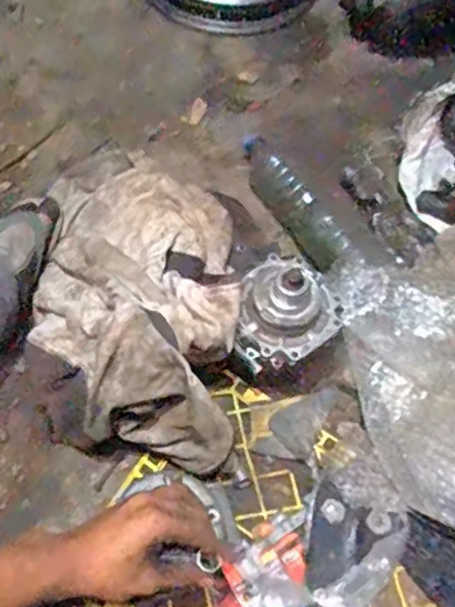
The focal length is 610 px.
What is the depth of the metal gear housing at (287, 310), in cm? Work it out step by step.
Endpoints: (278, 256), (278, 372)
Actual size ≈ 13.1 cm
Apparent size = 372 − 256 = 116 px
Distance from the camera = focal length × actual size / apparent size = 610 × 13.1 / 116 = 68.9 cm
